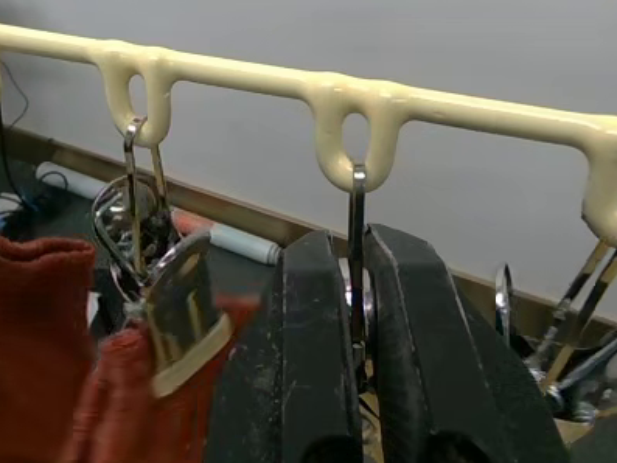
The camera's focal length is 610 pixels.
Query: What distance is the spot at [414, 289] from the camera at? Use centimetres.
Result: I'd estimate 7.9 centimetres.
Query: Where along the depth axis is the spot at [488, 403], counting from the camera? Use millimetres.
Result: Roughly 64 millimetres.
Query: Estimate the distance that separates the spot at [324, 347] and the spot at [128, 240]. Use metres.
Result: Around 0.079 metres.
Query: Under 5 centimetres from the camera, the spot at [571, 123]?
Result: No
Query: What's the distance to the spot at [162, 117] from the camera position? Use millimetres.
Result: Estimated at 139 millimetres.
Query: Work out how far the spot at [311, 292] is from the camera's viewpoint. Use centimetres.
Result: It's roughly 7.9 centimetres from the lens.
